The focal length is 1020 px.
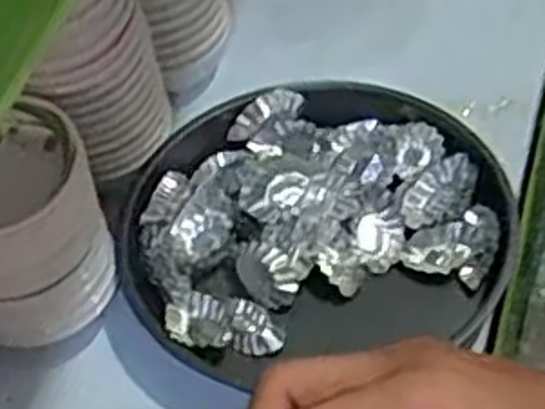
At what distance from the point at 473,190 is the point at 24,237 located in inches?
9.75

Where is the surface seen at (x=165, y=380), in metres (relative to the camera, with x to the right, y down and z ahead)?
(-0.057, 0.094, 0.546)

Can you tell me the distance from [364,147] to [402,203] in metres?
0.04

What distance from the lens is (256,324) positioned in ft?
1.81

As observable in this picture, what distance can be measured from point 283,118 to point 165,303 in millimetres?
142

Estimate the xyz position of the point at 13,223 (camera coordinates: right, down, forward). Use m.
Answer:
(-0.128, 0.010, 0.515)

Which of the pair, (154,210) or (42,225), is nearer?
(42,225)

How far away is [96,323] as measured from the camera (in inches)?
22.73

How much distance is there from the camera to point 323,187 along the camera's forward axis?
599 millimetres

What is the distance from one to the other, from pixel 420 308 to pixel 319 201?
0.288 ft

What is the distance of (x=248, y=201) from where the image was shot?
0.58 meters

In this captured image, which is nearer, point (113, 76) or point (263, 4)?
point (113, 76)

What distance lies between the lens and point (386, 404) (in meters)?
0.28

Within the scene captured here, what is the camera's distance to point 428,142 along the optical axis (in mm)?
608

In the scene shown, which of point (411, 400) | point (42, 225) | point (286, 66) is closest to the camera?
point (411, 400)

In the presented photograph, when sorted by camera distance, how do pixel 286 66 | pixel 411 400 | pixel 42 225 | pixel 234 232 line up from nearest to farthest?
pixel 411 400, pixel 42 225, pixel 234 232, pixel 286 66

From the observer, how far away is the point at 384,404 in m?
0.28

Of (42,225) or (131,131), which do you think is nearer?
(42,225)

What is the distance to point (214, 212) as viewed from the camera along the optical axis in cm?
58.9

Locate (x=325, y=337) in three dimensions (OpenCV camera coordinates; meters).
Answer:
(0.029, 0.073, 0.554)

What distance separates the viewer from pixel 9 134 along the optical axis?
0.55 metres

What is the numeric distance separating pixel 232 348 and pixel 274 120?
5.96 inches

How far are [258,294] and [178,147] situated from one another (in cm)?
11.6
